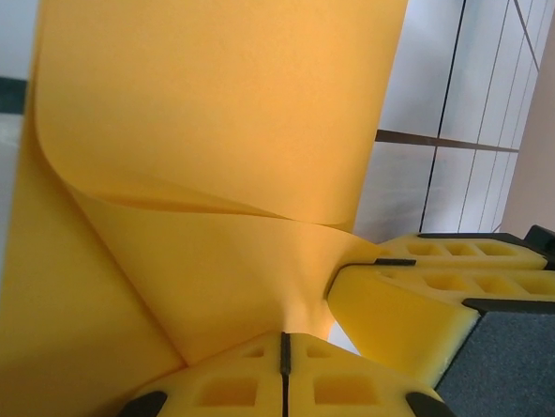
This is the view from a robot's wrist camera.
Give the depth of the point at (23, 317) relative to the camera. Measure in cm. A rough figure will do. Roughly 5cm.
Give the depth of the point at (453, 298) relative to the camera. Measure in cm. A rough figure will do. Roughly 9cm.
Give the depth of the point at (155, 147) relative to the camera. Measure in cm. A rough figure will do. Roughly 6cm.
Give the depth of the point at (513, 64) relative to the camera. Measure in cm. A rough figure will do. Roughly 30cm.
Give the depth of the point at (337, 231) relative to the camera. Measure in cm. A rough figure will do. Roughly 11cm.
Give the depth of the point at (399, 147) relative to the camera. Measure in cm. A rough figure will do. Roughly 14cm.
